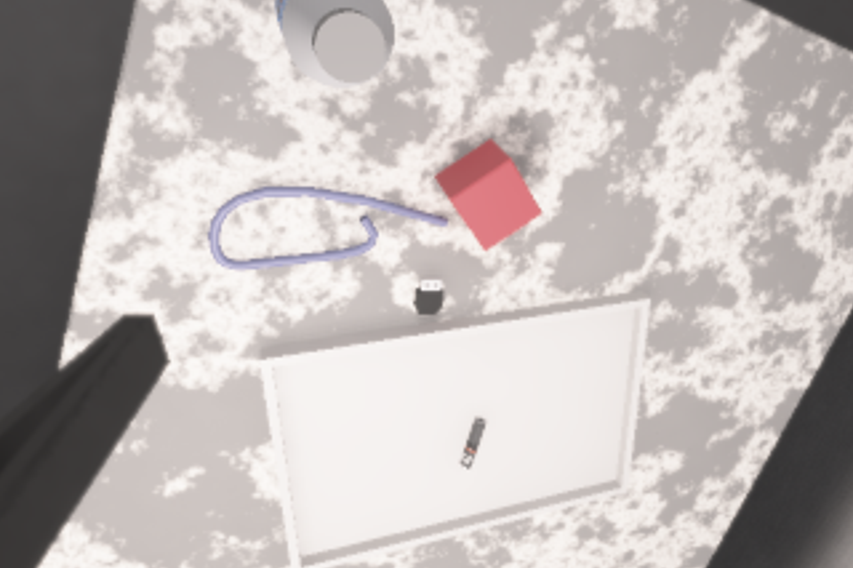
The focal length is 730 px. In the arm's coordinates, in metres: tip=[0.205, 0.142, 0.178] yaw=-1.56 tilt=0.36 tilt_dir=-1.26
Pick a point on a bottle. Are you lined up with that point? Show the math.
Bottle: pixel (337, 30)
Going straight down, the gripper lands at: (331, 32)
Offset right in the image: about 0.003 m
Offset up in the image: about 0.000 m
Image right, in the arm's axes = (cos(yaw), sin(yaw)) = (cos(-1.56), sin(-1.56)) = (0.011, -1.000)
Image up, in the arm's axes = (-sin(yaw), cos(yaw)) = (1.000, 0.011)
Move = offset right * image right + offset up * image up = 0.003 * (0.011, -1.000) + 0.000 * (1.000, 0.011) = (0.000, -0.003) m
Goal = tip + move = (0.205, 0.142) + (0.000, -0.003) = (0.205, 0.139) m
Distance to move = sqrt(0.000^2 + (-0.003)^2) = 0.003 m
Lined up (within 0.02 m)? 0.003 < 0.02, so yes
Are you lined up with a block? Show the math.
Block: pixel (489, 193)
Going straight down, the gripper lands at: (331, 32)
Offset right in the image: about 0.092 m
Offset up in the image: about -0.116 m
Image right, in the arm's axes = (cos(yaw), sin(yaw)) = (cos(-1.56), sin(-1.56)) = (0.011, -1.000)
Image up, in the arm's axes = (-sin(yaw), cos(yaw)) = (1.000, 0.011)
Move = offset right * image right + offset up * image up = 0.092 * (0.011, -1.000) + (-0.116) * (1.000, 0.011) = (-0.115, -0.093) m
Goal = tip + move = (0.205, 0.142) + (-0.115, -0.093) = (0.090, 0.049) m
Distance to move = sqrt((-0.115)^2 + (-0.093)^2) = 0.148 m
Lined up (within 0.02 m)? 0.148 >= 0.02, so no
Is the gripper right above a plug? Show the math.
Plug: pixel (427, 297)
Going straight down, the gripper lands at: (331, 32)
Offset right in the image: about 0.056 m
Offset up in the image: about -0.205 m
Image right, in the arm's axes = (cos(yaw), sin(yaw)) = (cos(-1.56), sin(-1.56)) = (0.011, -1.000)
Image up, in the arm's axes = (-sin(yaw), cos(yaw)) = (1.000, 0.011)
Move = offset right * image right + offset up * image up = 0.056 * (0.011, -1.000) + (-0.205) * (1.000, 0.011) = (-0.204, -0.058) m
Goal = tip + move = (0.205, 0.142) + (-0.204, -0.058) = (0.001, 0.084) m
Distance to move = sqrt((-0.204)^2 + (-0.058)^2) = 0.212 m
Lined up (within 0.02 m)? 0.212 >= 0.02, so no
